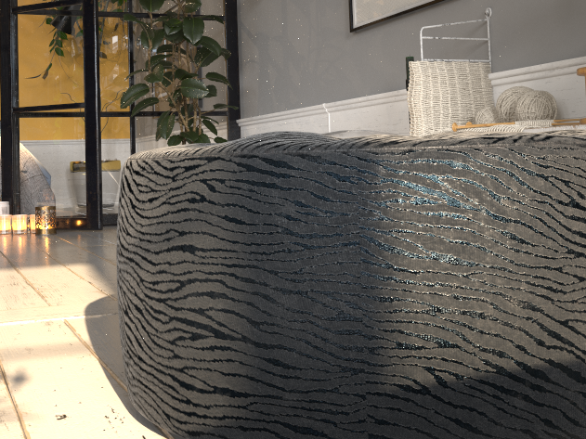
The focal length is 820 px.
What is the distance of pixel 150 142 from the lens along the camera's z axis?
15.5ft

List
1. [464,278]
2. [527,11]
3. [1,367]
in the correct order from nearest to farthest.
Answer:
[464,278], [1,367], [527,11]

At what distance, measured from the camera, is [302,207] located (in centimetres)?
82

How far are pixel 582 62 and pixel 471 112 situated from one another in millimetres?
427

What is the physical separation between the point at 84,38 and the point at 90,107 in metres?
0.36

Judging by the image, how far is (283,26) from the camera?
4275 mm

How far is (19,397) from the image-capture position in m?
1.17

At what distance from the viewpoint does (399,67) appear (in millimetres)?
3280

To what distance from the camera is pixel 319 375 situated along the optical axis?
825 millimetres

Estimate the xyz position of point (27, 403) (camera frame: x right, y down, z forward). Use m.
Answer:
(-0.36, 0.25, 1.14)

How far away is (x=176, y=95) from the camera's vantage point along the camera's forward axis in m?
4.27

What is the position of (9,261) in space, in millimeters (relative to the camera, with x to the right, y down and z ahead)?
(-1014, 152, 2915)

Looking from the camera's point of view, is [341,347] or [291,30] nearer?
[341,347]

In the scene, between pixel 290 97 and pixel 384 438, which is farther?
pixel 290 97

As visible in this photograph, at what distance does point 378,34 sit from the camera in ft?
11.2

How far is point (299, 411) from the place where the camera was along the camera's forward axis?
0.84 m

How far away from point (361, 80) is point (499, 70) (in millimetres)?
916

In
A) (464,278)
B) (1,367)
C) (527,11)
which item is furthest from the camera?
(527,11)

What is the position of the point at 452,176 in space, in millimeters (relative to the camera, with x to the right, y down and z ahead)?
(153, -42, 806)

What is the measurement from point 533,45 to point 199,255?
78.2 inches

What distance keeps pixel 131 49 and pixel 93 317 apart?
3.13m

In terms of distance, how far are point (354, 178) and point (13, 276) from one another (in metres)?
1.95
